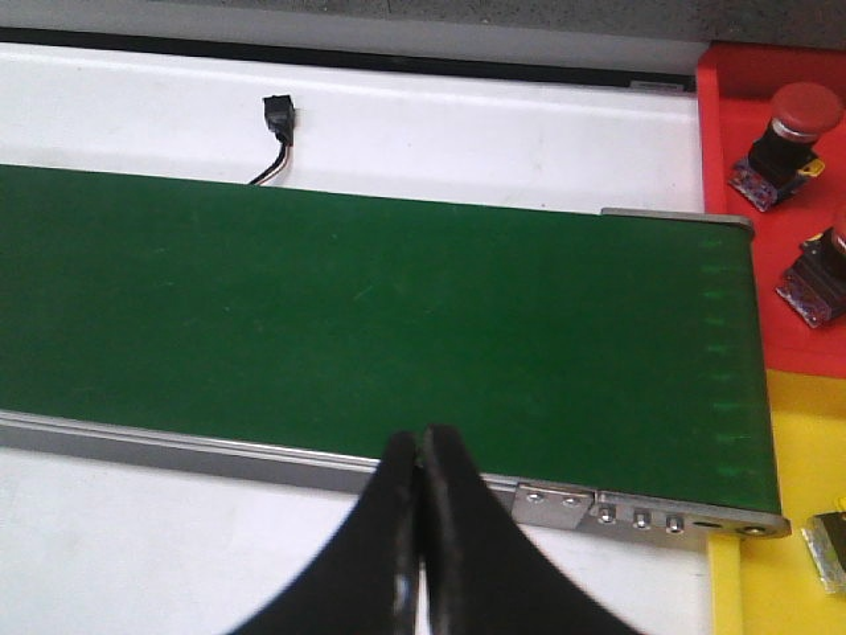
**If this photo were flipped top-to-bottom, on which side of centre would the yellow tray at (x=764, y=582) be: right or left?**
Right

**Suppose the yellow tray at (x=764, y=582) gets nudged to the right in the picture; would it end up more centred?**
No

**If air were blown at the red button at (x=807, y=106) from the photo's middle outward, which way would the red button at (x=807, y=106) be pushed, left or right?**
Right

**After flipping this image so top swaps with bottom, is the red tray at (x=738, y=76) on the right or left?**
Right

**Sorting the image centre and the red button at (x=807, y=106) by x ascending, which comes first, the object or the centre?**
The centre

